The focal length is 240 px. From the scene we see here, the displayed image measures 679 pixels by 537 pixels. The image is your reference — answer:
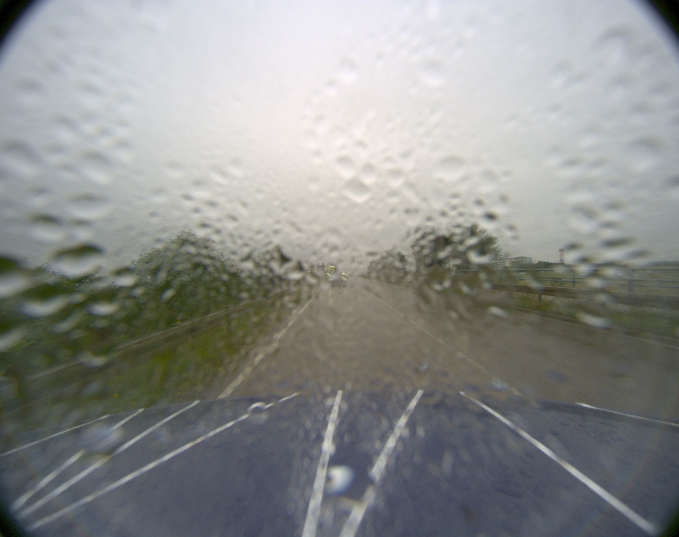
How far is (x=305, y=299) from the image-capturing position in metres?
13.7

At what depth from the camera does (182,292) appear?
978 centimetres

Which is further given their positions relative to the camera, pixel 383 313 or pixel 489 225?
pixel 489 225

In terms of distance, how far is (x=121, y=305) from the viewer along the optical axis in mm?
10370

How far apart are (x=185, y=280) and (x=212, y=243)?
10.3 feet

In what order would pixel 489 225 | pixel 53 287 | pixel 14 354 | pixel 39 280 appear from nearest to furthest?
1. pixel 14 354
2. pixel 39 280
3. pixel 53 287
4. pixel 489 225

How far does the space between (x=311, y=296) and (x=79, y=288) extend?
9.99 m

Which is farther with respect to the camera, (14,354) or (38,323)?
(38,323)

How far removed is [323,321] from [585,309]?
25.4ft

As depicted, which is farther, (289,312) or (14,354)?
(289,312)

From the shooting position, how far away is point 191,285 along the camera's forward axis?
10449 millimetres

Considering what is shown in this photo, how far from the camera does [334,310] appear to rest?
9.93m

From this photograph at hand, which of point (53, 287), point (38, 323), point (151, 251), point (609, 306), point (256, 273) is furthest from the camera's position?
point (256, 273)

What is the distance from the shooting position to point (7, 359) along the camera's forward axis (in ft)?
15.2

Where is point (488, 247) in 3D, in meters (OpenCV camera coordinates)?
(14.34, -2.32, 23.20)

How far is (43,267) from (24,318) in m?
1.50

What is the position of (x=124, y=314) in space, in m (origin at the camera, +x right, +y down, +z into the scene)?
(-9.06, 1.80, 9.96)

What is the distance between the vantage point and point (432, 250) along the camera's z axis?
32.3 m

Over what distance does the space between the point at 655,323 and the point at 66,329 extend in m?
15.1

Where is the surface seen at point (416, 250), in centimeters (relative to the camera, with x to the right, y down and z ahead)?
(1053, -291, 3335)

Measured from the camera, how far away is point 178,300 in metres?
9.67

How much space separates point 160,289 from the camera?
34.8ft

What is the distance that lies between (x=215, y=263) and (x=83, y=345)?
6.37 metres
